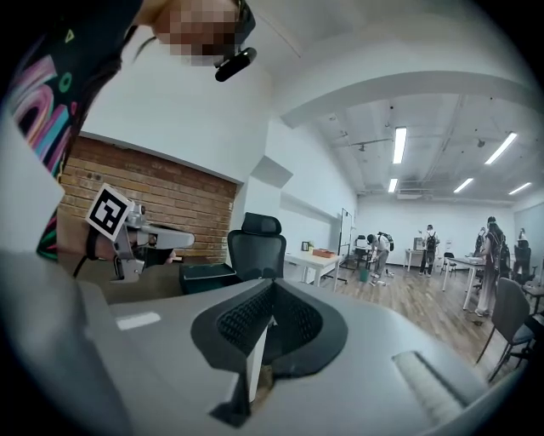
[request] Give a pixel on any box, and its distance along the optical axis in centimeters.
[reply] (206,274), 50 cm
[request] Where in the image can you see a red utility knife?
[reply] I don't see any red utility knife in this image.
